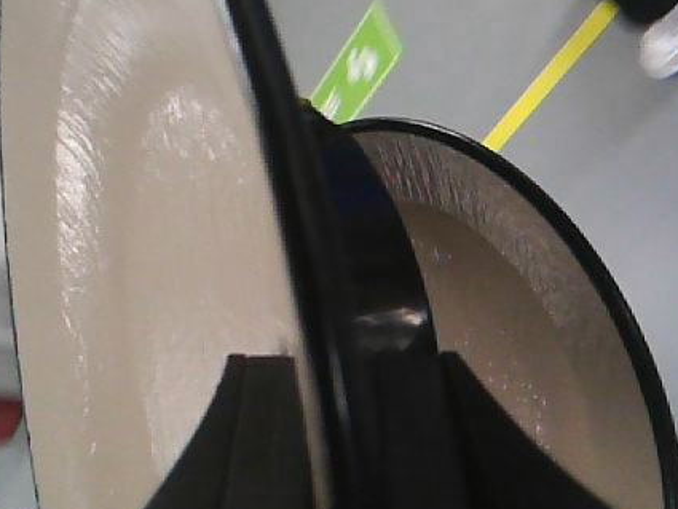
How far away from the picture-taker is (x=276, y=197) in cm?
9.4

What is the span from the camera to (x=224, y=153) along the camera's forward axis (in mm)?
159

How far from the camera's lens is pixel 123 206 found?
20.6 cm

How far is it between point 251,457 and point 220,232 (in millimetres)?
82

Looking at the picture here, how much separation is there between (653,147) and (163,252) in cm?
141.3

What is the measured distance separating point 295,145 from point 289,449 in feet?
0.116

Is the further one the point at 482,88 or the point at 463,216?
the point at 482,88

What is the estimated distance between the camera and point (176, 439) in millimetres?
203

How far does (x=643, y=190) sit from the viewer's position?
4.732 feet

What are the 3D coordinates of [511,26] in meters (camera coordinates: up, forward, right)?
(0.565, 1.912, 0.425)

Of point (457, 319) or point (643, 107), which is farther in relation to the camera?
point (643, 107)

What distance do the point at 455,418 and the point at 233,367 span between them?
0.032m

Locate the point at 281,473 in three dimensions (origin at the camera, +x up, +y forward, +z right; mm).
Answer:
(-23, 87, -6)

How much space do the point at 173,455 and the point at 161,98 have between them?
0.091 metres

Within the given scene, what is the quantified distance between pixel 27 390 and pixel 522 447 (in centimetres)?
19.1

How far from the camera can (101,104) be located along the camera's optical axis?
20.0cm

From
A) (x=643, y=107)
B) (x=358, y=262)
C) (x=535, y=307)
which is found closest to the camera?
(x=358, y=262)

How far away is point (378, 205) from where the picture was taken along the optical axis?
0.137 m

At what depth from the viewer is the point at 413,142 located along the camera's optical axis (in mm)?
230

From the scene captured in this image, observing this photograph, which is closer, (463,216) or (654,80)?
(463,216)

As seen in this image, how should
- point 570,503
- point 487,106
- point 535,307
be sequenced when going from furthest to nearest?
point 487,106 > point 535,307 > point 570,503

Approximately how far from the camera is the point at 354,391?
8.8 cm

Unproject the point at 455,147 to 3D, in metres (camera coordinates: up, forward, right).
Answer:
(0.031, 0.228, 0.034)
